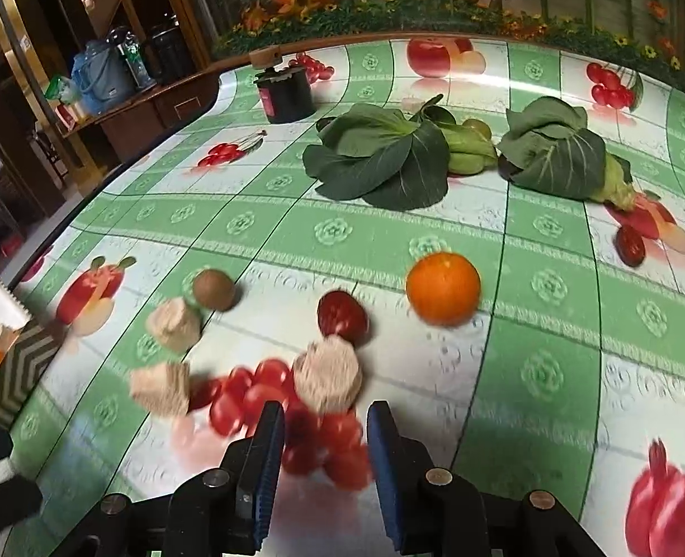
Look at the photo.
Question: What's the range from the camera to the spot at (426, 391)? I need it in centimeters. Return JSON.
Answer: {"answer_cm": 13.1}

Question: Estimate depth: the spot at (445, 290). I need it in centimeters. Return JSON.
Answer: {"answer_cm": 13.5}

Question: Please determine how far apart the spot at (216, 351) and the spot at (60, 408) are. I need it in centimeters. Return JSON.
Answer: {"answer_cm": 12.2}

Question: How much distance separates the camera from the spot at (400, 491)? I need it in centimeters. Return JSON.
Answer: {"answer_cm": 7.0}

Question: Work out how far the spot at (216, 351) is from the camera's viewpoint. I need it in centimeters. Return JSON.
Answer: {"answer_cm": 16.1}

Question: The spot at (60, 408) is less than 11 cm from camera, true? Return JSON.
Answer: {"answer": false}

